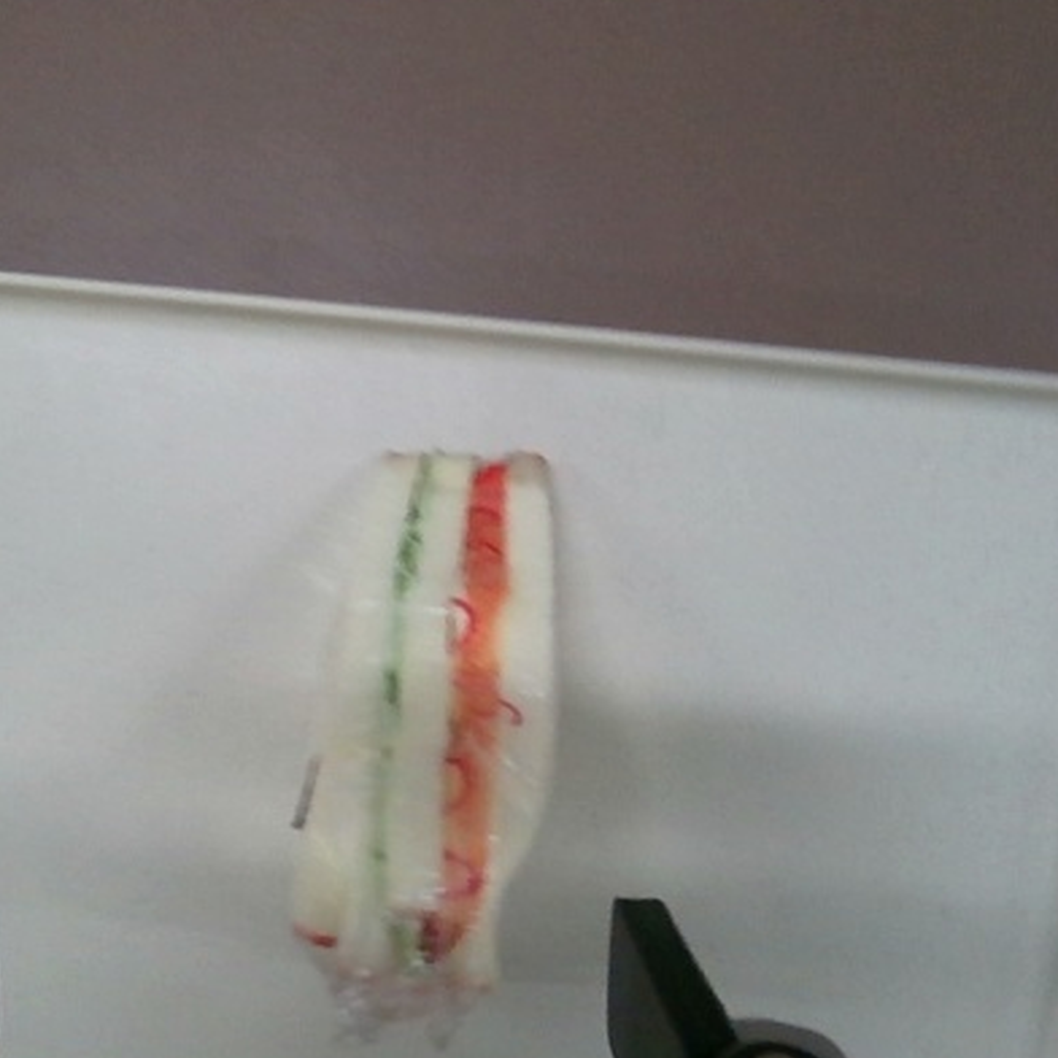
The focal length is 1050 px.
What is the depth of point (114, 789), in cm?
31.4
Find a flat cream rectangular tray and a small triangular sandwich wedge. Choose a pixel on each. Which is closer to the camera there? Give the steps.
Flat cream rectangular tray: at (1, 619), depth ≈ 31.1 cm
Small triangular sandwich wedge: at (419, 727), depth ≈ 26.7 cm
Compare the depths: 26.7 < 31.1
Closer: small triangular sandwich wedge
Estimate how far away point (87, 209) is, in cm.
30.2
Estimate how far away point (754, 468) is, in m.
0.294
